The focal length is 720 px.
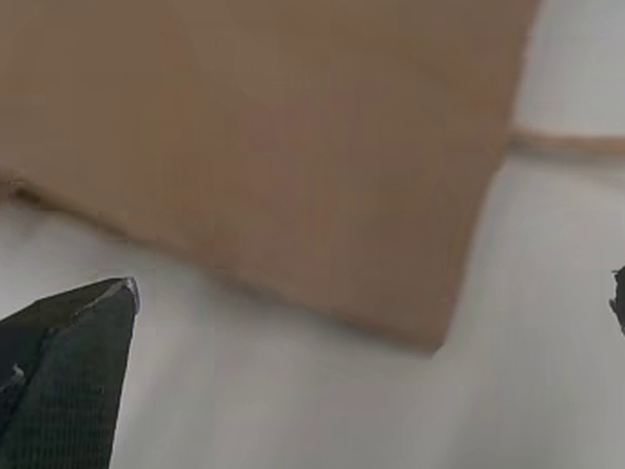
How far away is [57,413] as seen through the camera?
0.238ft

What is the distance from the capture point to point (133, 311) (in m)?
0.102

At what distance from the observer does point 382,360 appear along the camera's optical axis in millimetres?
161

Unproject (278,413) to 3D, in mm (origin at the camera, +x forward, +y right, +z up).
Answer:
(159, -7, -40)

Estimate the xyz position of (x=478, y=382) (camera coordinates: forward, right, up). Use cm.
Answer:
(15.5, 3.6, -3.2)

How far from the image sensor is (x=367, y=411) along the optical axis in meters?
0.158

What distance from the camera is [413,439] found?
0.503 ft

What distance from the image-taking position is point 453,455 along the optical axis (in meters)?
0.150

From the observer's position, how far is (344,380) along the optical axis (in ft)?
0.528

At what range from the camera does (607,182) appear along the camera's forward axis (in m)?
0.177

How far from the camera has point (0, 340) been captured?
7.6cm
